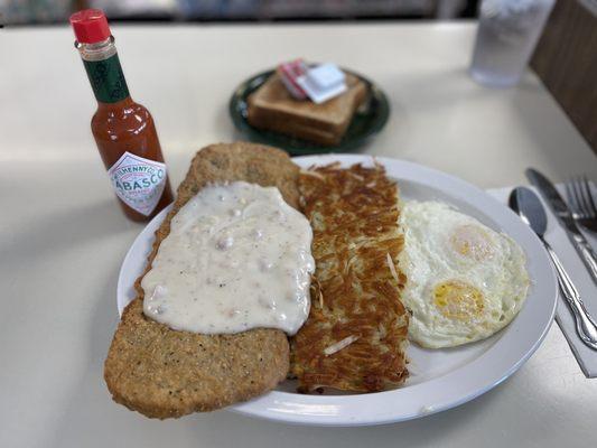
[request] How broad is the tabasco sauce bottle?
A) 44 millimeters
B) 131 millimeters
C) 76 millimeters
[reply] A
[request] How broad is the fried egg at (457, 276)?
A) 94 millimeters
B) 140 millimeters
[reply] A
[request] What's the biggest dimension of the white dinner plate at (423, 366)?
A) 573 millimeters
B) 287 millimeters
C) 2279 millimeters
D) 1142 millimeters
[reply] B
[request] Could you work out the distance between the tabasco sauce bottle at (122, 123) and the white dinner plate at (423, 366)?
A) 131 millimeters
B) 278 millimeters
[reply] B
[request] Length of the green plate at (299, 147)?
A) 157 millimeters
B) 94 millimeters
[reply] A
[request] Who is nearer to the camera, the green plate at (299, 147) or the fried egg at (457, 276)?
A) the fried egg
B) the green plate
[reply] A
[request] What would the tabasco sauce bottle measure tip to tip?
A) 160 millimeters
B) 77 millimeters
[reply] A
